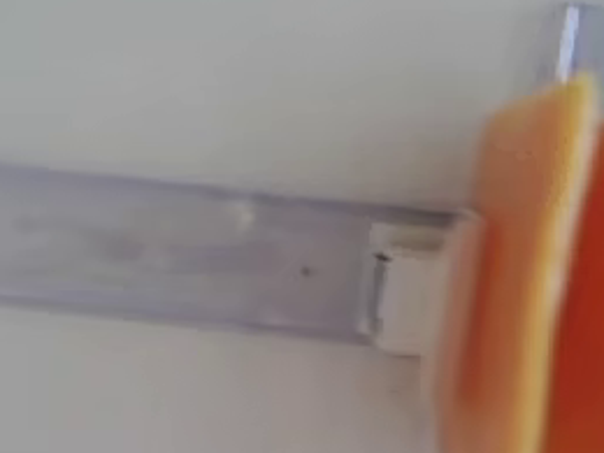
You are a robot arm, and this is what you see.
[INFO] 3D dist the spot at <5, 326> to the spot at <347, 300> (centimetres): 8.4
[INFO] the spot at <298, 152> or the spot at <500, 205> nearer camera: spot at <500, 205>
[INFO] the spot at <45, 319> distance from the spot at <159, 10> (centimetres): 8.0
[INFO] camera depth of the spot at <45, 319> (centimetres): 27.8
[INFO] the spot at <5, 326> depth value (centimetres): 27.8
[INFO] the spot at <347, 300> depth from viewpoint (centimetres): 27.6
[INFO] camera range to the spot at <135, 187> (centimetres): 27.5
